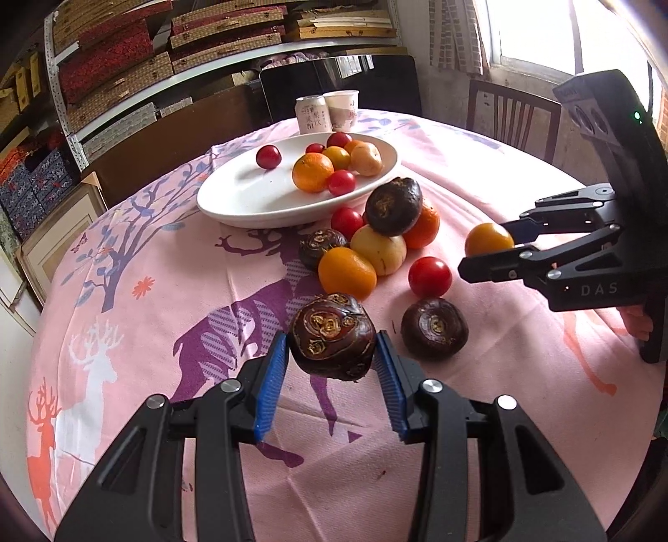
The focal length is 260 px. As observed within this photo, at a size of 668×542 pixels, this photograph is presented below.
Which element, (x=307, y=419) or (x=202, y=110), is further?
(x=202, y=110)

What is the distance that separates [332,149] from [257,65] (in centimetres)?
122.0

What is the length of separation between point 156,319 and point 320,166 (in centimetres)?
22.8

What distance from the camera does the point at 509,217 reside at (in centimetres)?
21.9

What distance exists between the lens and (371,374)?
144 millimetres

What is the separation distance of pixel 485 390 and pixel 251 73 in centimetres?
148.6

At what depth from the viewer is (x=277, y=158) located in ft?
1.155

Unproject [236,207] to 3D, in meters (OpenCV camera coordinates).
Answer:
(-0.114, -0.083, 0.292)

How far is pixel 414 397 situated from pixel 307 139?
41.6 centimetres

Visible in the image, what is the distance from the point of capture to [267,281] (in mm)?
209

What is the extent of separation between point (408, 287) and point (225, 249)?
0.179m

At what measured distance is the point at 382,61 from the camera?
1.041 meters

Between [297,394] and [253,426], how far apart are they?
0.084 metres

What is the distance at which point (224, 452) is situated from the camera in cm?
4.8

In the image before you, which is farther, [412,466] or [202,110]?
[202,110]

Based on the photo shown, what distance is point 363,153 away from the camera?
0.896ft

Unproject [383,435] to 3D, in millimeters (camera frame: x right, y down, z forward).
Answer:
(28, 84, 113)

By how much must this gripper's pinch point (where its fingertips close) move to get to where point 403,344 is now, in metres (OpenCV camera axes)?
(0.047, 0.009, 0.024)

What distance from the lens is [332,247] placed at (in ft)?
0.644

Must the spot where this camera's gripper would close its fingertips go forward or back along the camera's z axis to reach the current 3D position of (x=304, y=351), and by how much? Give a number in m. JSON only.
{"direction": "back", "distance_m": 0.020}

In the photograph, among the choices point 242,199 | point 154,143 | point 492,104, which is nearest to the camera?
point 242,199

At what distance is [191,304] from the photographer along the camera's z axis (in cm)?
20.3

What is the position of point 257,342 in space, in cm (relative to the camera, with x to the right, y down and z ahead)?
(-5.1, 4.8, 17.1)

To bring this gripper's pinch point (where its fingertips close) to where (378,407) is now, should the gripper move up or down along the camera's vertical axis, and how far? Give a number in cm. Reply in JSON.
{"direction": "down", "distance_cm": 4.0}

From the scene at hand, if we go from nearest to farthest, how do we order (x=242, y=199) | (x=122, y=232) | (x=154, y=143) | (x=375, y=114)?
(x=242, y=199) → (x=122, y=232) → (x=375, y=114) → (x=154, y=143)

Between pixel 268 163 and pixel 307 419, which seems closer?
pixel 307 419

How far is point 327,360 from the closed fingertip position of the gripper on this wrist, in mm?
23
